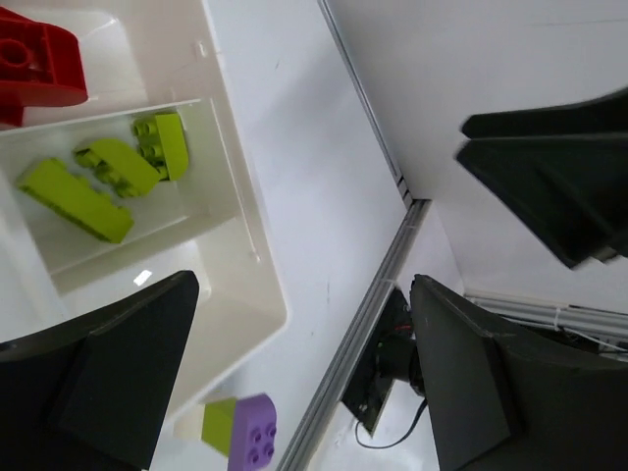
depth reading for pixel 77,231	264 mm
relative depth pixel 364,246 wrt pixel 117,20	274 mm
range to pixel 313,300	471 mm
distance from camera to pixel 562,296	729 mm
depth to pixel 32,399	66 mm
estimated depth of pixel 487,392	80 mm
